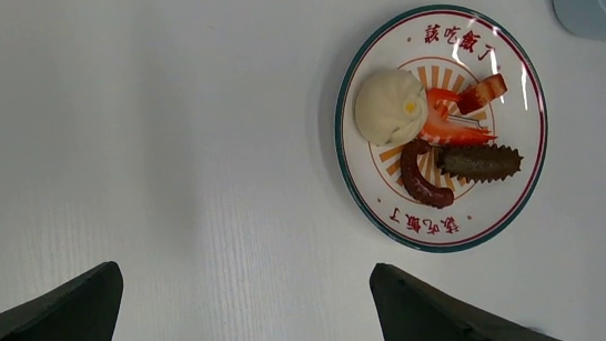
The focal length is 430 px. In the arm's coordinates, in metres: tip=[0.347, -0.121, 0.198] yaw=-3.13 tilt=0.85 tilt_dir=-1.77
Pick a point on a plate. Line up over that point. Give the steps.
Plate: at (451, 46)
Spot straight below the gripper: (193, 235)
Error right in the image ≈ 0.212 m
Error up in the image ≈ 0.160 m
Image right, in the arm's axes = (cos(yaw), sin(yaw)) = (cos(-3.13), sin(-3.13)) = (-1.000, -0.012)
Image up, in the arm's axes = (-sin(yaw), cos(yaw)) = (0.012, -1.000)
Move = error right × image right + error up × image up = 0.212 × (-1.000, -0.012) + 0.160 × (0.012, -1.000) = (-0.210, -0.163) m
Goal = tip + move = (0.347, -0.121) + (-0.210, -0.163) = (0.137, -0.284) m
Length of the move = √((-0.210)² + (-0.163)²) = 0.266 m
Already lined up (within 0.02 m)? 0.266 ≥ 0.02, so no
